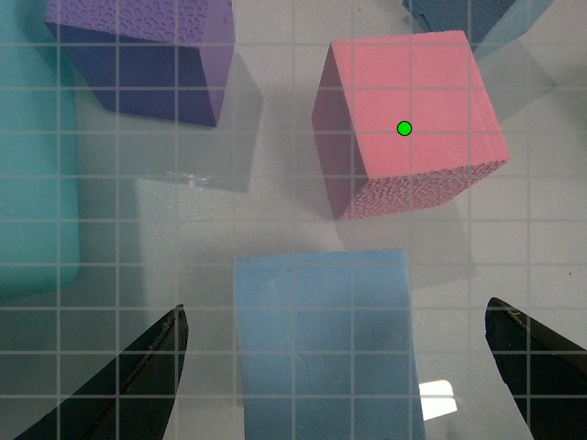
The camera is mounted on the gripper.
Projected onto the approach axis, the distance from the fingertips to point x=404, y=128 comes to sixty-two millimetres.
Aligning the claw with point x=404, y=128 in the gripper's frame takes thirty-four millimetres to the right and thirty-two millimetres up.
